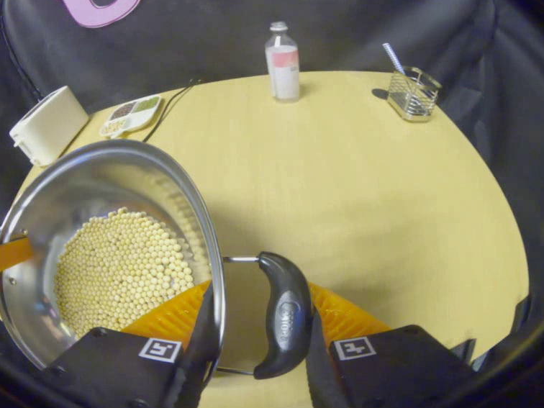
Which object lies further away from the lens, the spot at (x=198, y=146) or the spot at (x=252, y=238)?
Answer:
spot at (x=198, y=146)
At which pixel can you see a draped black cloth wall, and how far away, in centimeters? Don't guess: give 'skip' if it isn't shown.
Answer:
(x=196, y=32), 39.6 centimeters
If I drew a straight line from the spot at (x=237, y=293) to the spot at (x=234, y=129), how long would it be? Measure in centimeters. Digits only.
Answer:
32.1
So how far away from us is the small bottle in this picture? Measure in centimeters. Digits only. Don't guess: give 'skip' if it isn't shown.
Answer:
35.7
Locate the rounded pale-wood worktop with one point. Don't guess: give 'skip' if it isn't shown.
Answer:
(x=368, y=211)
